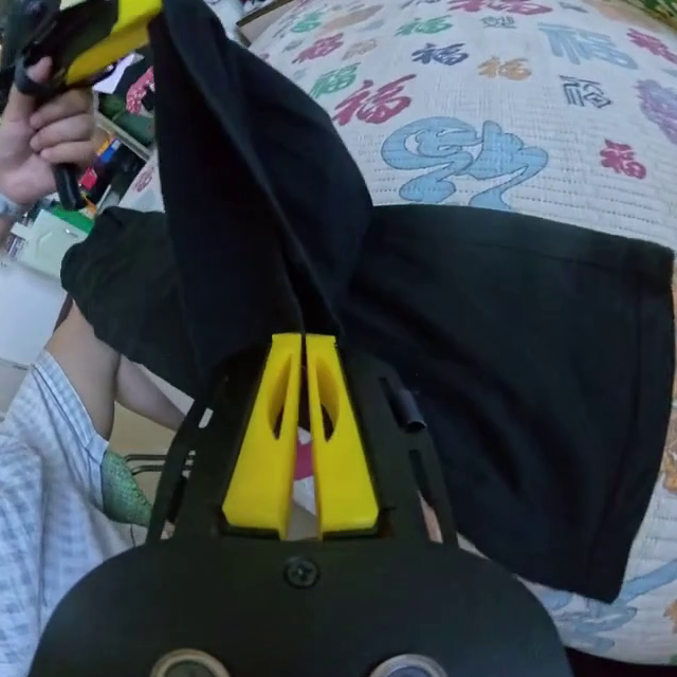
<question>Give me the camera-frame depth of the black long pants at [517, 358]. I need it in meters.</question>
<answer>0.186m</answer>
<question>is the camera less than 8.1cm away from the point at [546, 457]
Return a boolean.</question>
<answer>false</answer>
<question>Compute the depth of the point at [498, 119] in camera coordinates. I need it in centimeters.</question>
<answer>25.5cm</answer>
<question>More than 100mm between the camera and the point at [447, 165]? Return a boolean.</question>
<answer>true</answer>
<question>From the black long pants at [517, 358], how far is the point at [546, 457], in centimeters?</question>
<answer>7.1cm</answer>
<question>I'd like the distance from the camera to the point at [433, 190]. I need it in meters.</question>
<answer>0.261m</answer>
